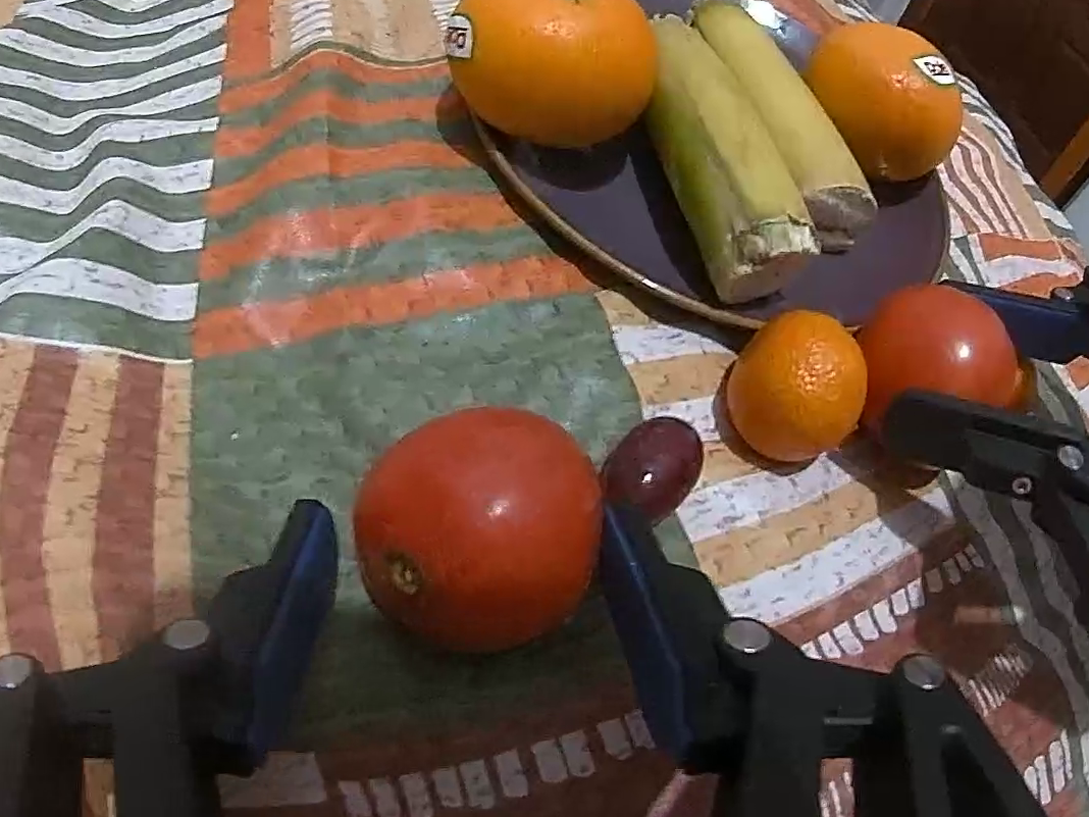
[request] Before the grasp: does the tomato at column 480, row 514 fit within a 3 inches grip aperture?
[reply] Yes
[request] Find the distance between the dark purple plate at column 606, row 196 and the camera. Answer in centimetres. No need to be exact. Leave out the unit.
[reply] 18
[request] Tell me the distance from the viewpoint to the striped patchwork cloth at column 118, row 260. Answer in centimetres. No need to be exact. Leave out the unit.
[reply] 16
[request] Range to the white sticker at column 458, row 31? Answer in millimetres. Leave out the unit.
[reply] 160
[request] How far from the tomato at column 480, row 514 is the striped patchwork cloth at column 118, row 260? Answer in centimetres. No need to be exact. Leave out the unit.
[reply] 13
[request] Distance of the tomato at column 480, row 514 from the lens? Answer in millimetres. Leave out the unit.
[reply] 96
